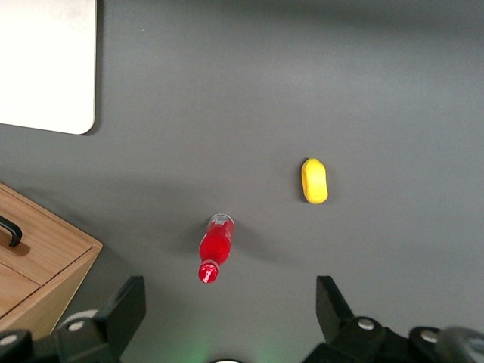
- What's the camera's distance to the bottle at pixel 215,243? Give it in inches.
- Looks like 19.0 inches.
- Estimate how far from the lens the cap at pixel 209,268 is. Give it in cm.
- 42.9 centimetres.
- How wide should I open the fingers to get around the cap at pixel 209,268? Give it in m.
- About 0.028 metres.
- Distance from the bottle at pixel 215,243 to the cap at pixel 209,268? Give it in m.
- Approximately 0.060 metres.
